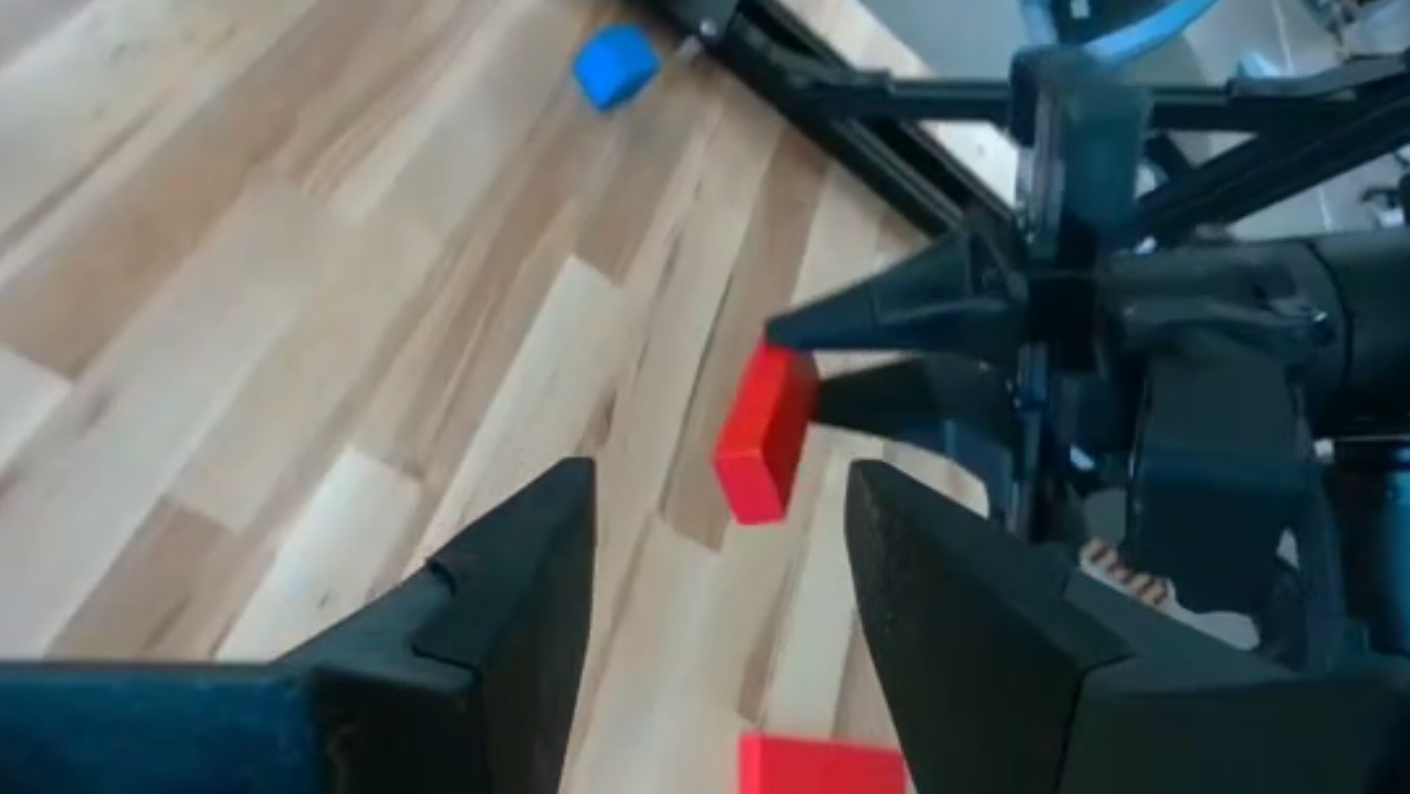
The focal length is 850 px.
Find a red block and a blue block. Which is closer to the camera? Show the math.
Red block: at (761, 447), depth ≈ 22.4 cm
Blue block: at (614, 69), depth ≈ 46.4 cm
Compare the depths: 22.4 < 46.4
Closer to the camera: red block
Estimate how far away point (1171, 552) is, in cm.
21.4
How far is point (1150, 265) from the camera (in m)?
0.245
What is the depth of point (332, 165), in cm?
37.7
